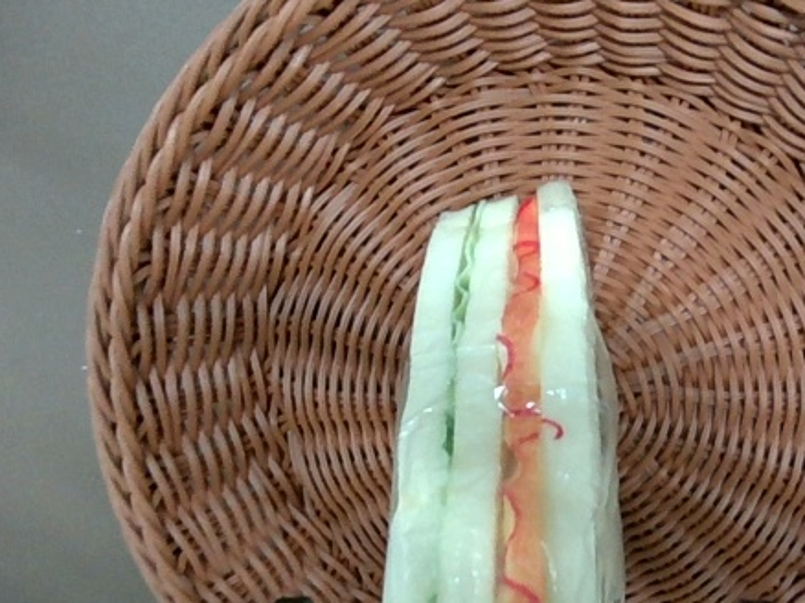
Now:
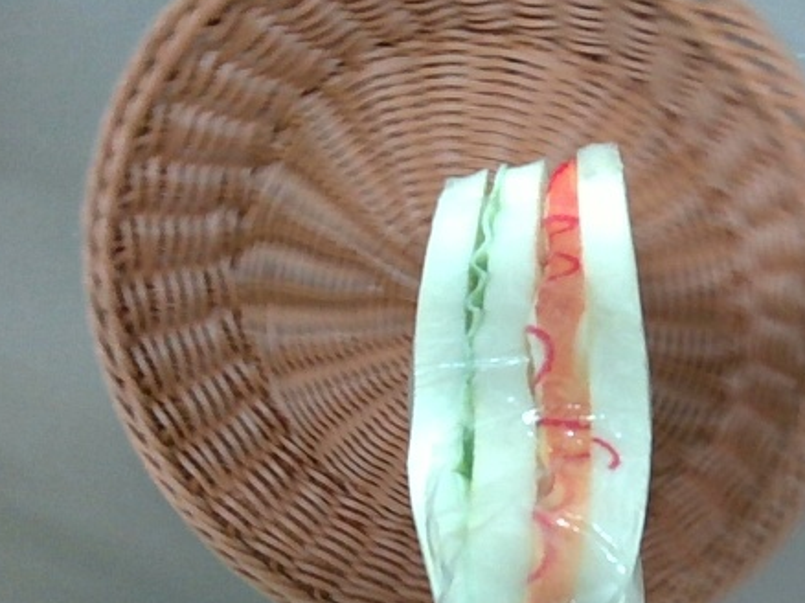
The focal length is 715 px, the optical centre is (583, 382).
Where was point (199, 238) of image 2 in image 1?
[239, 261]
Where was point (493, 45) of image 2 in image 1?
[629, 91]
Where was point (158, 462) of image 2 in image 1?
[142, 531]
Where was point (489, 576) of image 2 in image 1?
moved
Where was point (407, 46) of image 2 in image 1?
[528, 78]
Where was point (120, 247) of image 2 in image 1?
[145, 261]
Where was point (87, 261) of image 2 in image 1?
[98, 273]
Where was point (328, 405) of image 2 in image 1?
[356, 477]
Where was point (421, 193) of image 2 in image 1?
hidden
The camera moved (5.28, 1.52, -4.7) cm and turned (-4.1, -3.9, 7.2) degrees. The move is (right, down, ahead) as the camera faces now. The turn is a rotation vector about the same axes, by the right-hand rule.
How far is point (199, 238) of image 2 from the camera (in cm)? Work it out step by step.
Match in image 1: (239, 261)
Lens distortion: small
With the camera's turn undone = (239, 261) rotated by (4.1, 3.9, -7.2) degrees = (278, 253)
Parallax in x = 278 - 199 = 79 px
Pixels from centre = 278 - 583 = -305 px
Depth = (focal length * move right - pixels from centre * move ahead) / parallax = (715 * 5.28 - (-305) * (-4.7)) / 79 = (3775.2 - 1433.5) / 79 = 2341.7 / 79 = 29.6 cm
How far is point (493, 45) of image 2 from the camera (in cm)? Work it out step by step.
Match in image 1: (629, 91)
Lens distortion: small
With the camera's turn undone = (629, 91) rotated by (4.1, 3.9, -7.2) degrees = (639, 21)
Parallax in x = 639 - 493 = 146 px
Pixels from centre = 639 - 583 = 56 px
Depth = (focal length * move right - pixels from centre * move ahead) / parallax = (715 * 5.28 - 56 * (-4.7)) / 146 = (3775.2 - (-263.2)) / 146 = 4038.4 / 146 = 27.7 cm
